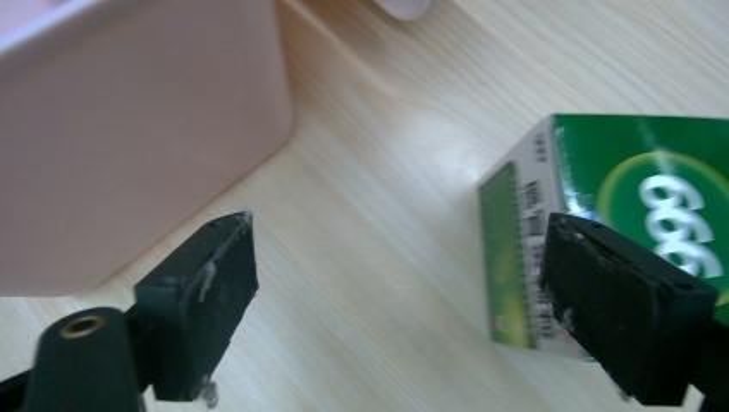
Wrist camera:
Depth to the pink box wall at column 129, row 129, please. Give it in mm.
118 mm, roughly.
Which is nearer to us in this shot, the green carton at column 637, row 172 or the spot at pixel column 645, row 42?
The green carton at column 637, row 172 is nearer.
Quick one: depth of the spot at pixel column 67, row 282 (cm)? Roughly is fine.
Depth: 16 cm.
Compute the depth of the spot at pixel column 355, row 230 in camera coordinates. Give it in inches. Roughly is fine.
That's 8 in.
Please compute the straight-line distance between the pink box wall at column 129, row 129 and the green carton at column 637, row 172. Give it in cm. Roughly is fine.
Approximately 17 cm.
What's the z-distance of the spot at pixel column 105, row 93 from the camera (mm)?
I'd say 102 mm.
